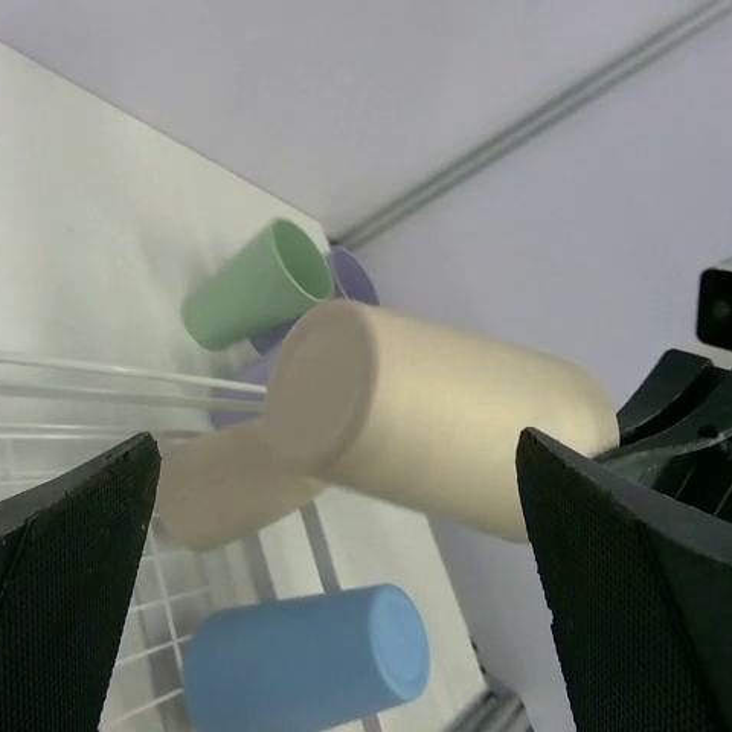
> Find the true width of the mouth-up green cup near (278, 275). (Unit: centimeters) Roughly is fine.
7cm
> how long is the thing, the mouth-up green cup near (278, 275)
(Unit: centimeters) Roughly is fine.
15cm
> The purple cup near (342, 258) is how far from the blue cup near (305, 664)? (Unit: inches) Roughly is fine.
16in
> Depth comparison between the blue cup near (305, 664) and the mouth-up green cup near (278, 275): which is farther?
the mouth-up green cup
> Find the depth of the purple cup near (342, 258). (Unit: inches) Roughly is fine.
25in
